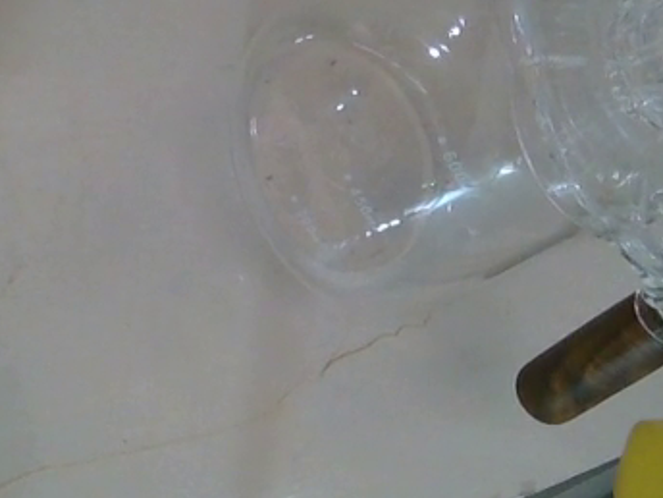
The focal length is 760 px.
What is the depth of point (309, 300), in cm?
25.2
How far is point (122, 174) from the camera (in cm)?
22.8
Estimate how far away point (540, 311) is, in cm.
30.5
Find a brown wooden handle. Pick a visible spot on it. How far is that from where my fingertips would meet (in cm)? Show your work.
Where the fingertips would meet: pixel (241, 458), depth ≈ 9.4 cm
Brown wooden handle: pixel (609, 352), depth ≈ 21.7 cm
Ahead = object depth − fingertip depth = 21.7 − 9.4 = 12.3 cm
Right of the fingertips ≈ 10.9 cm
Down from the fingertips ≈ 1.6 cm
Total distance = √(ahead² + right² + down²) = √(12.3² + 10.9² + 1.6²) = 16.5 cm
